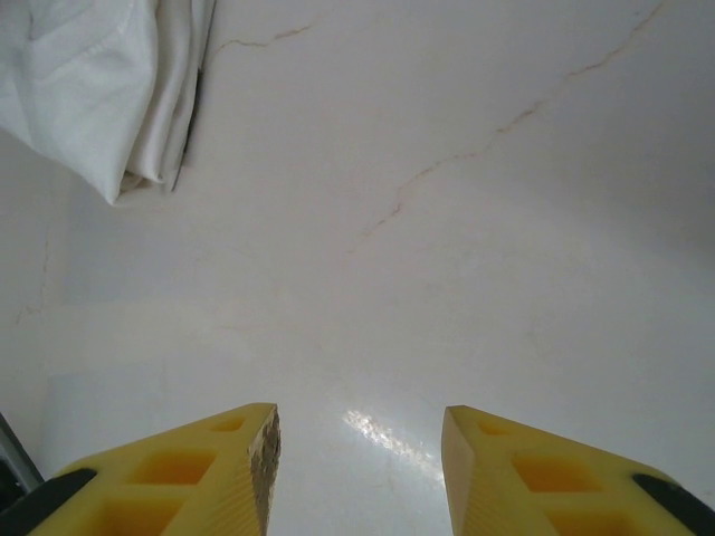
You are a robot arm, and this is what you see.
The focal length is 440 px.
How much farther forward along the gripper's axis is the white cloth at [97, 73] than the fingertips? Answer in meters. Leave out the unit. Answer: 0.213
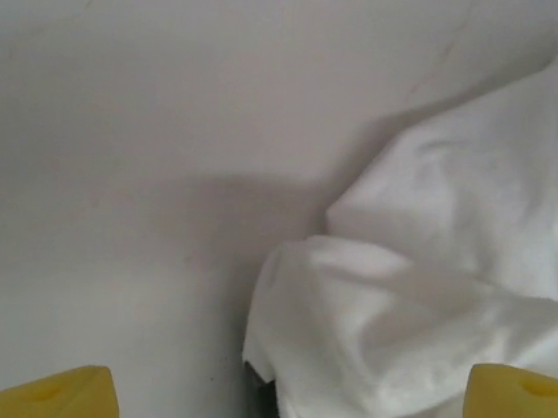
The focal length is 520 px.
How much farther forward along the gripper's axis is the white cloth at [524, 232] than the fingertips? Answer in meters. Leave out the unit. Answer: 0.135
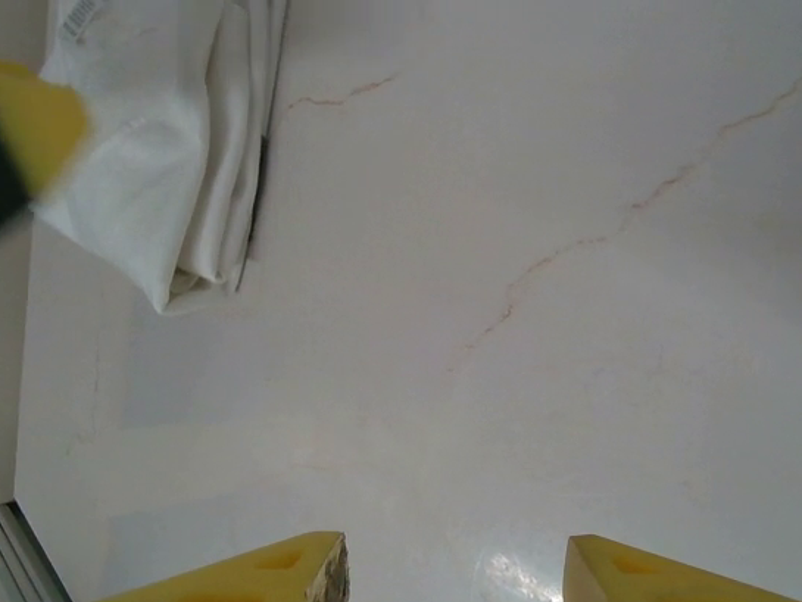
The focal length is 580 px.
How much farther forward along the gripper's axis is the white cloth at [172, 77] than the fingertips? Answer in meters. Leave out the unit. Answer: 0.220
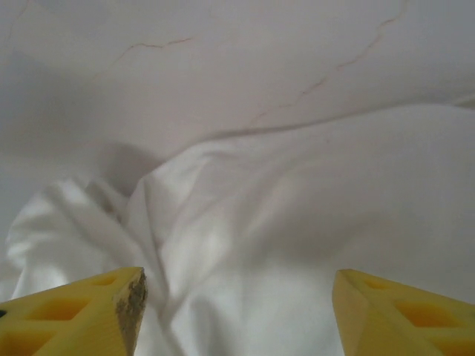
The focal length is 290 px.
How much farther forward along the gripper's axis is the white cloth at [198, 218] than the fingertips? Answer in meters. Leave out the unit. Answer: 0.072
